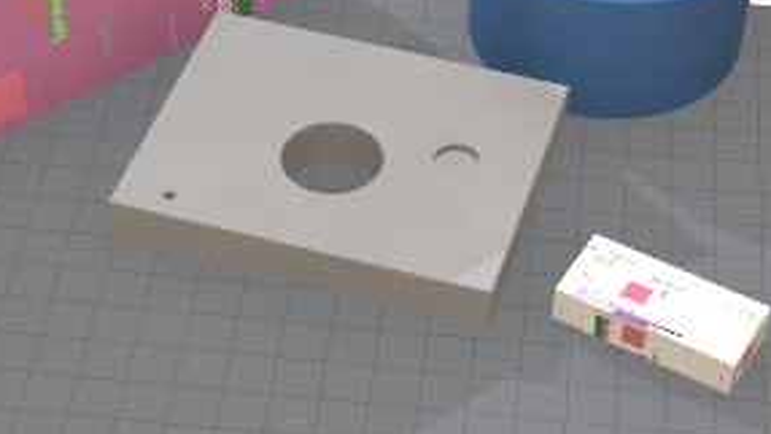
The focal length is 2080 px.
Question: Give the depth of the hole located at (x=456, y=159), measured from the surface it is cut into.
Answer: About 0.3 centimeters

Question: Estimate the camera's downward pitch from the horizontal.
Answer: About 46 deg

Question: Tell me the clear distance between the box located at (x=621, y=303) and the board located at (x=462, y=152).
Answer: About 1.9 centimeters

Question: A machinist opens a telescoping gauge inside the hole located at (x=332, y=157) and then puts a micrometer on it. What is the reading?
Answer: About 3.6 centimeters

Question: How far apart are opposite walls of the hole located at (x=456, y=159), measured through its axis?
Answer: About 1.6 centimeters

